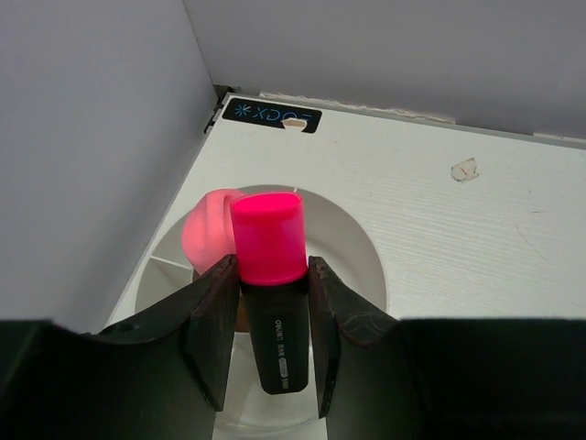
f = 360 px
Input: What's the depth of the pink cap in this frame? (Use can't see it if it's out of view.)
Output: Roughly 12.9 cm.
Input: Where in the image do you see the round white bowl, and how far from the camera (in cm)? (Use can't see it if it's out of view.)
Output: column 359, row 252, 23.3 cm
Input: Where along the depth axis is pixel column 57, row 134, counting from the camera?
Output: Estimated at 26.5 cm.
